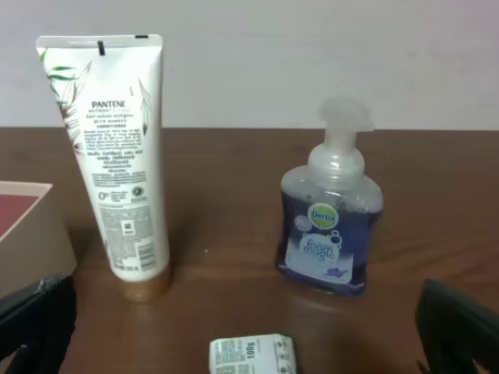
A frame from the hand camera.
Input: If the wrist camera rolled 180 degrees about its lens axis, on which side of the tube at (104, 70) would the bottle at (330, 194) appear, right or left?
Output: left
Input: If you scatter-plot the objects' pixel coordinates on matplotlib's default y-up axes without inverting them, which of the bottle at (330, 194) or the tube at (104, 70) is plotted higher?
Output: the bottle
Input: If the image were cropped to keep only x < width / 2, would the tube at (104, 70) be cut out?
Output: no
Input: If the robot collected items in top-down order as shown in the photo, which of the bottle at (330, 194) or the tube at (104, 70) would be collected earlier?
Output: the tube
